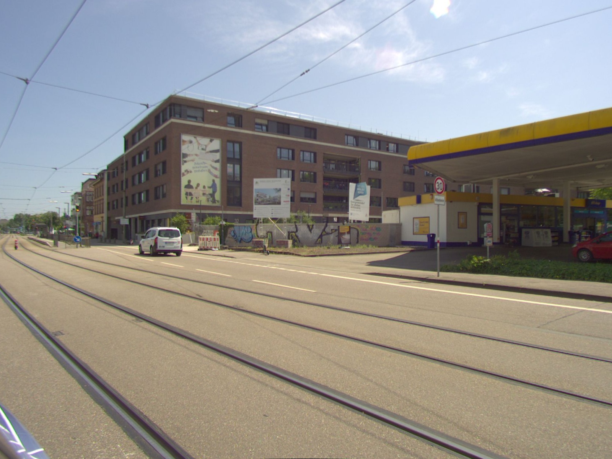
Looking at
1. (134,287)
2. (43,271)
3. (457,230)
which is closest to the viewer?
(134,287)

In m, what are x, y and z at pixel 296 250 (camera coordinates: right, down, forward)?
(-0.59, 1.30, 24.44)

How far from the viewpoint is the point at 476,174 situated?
24.0 metres

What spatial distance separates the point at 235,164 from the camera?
52.1 m

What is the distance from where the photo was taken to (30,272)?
1368cm

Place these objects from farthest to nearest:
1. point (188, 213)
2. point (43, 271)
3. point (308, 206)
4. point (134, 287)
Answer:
point (308, 206) → point (188, 213) → point (43, 271) → point (134, 287)

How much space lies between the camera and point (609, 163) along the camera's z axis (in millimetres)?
20061

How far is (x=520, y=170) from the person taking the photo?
2233 centimetres

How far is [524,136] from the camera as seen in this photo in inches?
598

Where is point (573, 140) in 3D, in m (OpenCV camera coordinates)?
(10.63, -3.43, 15.10)

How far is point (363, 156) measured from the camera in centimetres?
6142

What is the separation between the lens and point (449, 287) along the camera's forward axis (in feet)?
35.6

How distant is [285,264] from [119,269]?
725 centimetres

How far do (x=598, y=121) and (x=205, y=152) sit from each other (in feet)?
137

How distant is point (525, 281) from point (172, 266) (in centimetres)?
1295

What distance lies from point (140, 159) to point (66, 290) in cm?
5376

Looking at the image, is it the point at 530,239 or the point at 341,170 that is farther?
the point at 341,170

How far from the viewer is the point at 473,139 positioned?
16.8m

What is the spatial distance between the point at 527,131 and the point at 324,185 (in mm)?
42932

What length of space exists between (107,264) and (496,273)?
15794 mm

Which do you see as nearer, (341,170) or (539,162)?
(539,162)

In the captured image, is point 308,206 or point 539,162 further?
point 308,206

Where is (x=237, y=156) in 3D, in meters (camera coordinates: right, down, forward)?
(-8.94, -9.31, 49.97)
